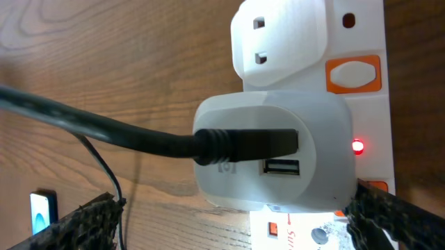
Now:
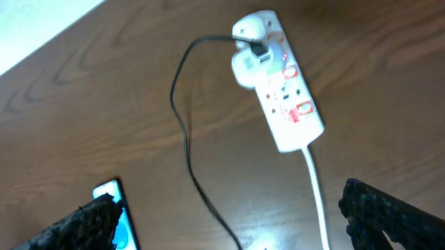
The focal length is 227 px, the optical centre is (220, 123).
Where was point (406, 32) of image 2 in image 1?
out of view
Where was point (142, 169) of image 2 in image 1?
[77, 199]
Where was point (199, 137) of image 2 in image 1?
[145, 203]
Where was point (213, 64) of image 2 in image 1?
[193, 78]
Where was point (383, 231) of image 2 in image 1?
on the gripper
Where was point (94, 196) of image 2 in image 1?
[32, 200]
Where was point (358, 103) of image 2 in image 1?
out of view
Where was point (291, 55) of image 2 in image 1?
[383, 150]
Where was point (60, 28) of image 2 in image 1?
out of view
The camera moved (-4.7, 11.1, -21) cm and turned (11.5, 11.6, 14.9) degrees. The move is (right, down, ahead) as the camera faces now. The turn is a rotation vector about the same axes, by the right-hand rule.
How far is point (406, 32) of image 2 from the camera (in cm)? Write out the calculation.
Match in image 1: out of view, so can't triangulate
Estimated depth ≈ 28.6 cm
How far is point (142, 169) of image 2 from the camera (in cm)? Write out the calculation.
Match in image 1: (77, 199)
Lens distortion: small
With the camera's turn undone = (77, 199) rotated by (-11.5, -11.6, -14.9) degrees = (19, 327)
Disparity in y = 327 - 169 = 158 px
Pixels from centre = 327 - 123 = 204 px
Depth = (focal length * move down - pixels from centre * move ahead) / disparity = (227 * 11.1 - 204 * (-21)) / 158 = (2519.7 - (-4284)) / 158 = 6803.7 / 158 = 43.1 cm
